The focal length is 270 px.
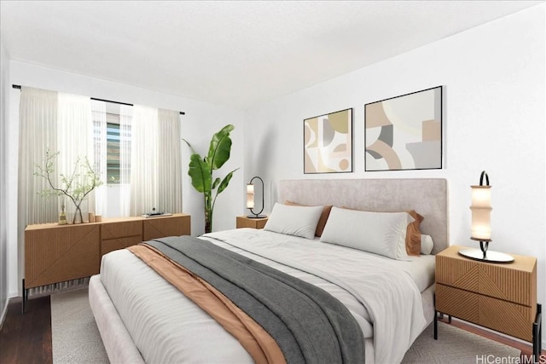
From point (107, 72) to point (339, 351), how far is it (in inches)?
146

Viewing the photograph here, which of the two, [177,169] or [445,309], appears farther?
[177,169]

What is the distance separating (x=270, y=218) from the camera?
11.1 feet

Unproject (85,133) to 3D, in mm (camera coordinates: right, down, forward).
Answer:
(-2317, -602, 3398)

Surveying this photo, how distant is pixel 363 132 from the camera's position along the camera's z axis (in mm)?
3125

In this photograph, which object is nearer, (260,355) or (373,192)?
(260,355)

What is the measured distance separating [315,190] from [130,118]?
269 centimetres

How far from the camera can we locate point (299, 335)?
1.18 metres

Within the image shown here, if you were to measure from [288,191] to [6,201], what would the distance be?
321 cm

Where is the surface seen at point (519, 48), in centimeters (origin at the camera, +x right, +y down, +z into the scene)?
(189, -103, 211)

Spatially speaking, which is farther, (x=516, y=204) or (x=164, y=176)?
(x=164, y=176)

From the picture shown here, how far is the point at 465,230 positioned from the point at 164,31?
3113mm

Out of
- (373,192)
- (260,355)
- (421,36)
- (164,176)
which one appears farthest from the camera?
(164,176)

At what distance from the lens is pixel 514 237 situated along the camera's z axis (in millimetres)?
2125

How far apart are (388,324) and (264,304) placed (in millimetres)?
746

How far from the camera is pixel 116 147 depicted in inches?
145

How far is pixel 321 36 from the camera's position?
2.45 m

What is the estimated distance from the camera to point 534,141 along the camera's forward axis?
203 centimetres

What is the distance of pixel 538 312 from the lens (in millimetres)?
1938

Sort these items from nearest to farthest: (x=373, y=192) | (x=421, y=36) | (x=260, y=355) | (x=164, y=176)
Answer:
(x=260, y=355) → (x=421, y=36) → (x=373, y=192) → (x=164, y=176)

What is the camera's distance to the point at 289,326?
120 cm

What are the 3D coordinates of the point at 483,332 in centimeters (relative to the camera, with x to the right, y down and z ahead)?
(164, 118, 215)

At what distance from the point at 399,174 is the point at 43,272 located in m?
3.78
